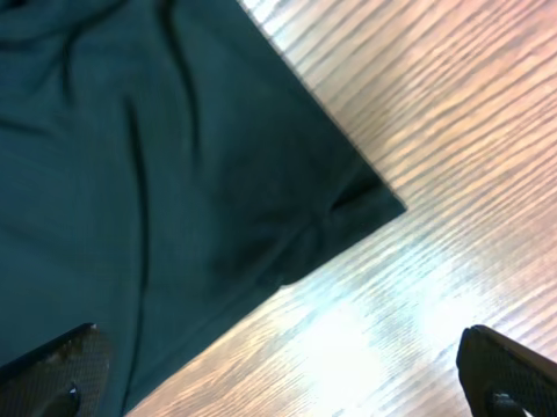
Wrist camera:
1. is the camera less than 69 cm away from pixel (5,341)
Yes.
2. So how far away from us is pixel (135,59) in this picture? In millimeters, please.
237 mm.
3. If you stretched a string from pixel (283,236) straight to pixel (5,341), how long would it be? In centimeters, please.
24.0 cm.
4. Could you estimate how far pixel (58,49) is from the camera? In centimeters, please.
23.6 cm.
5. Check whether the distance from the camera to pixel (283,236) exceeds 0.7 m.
No.
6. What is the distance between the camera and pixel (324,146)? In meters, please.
0.251 m.
